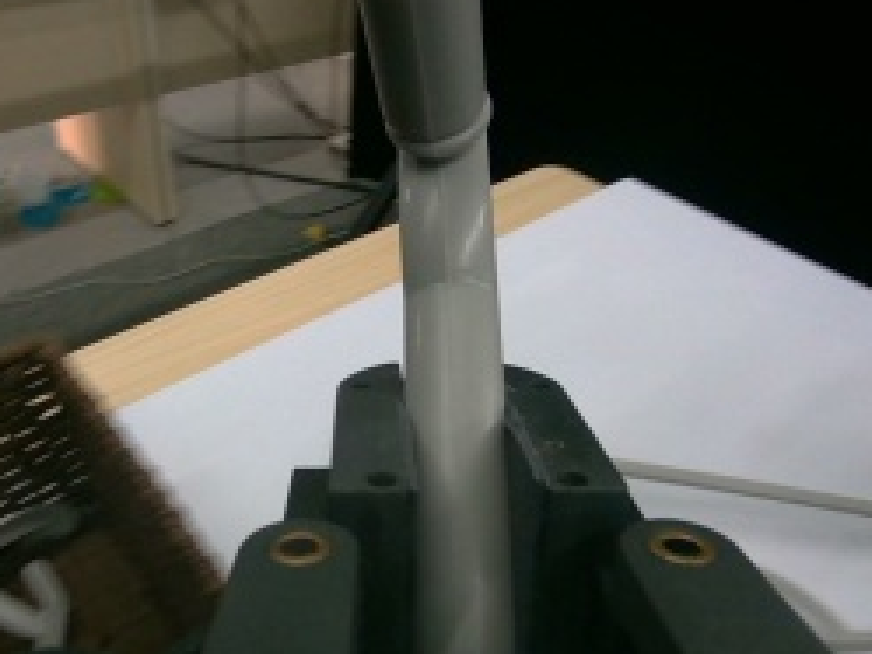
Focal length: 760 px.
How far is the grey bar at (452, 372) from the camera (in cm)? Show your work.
Physical size: about 1.3 cm
Opposite edges: (404, 376), (502, 369)
Size in pixels = sqrt((502 - 404)^2 + (376 - 369)^2) = 98 px
Depth = focal length * physical size / size in pixels = 760 * 1.3 / 98 = 10.1 cm
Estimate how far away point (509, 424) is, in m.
0.09
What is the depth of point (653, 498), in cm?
46.1
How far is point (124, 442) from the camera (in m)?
0.31
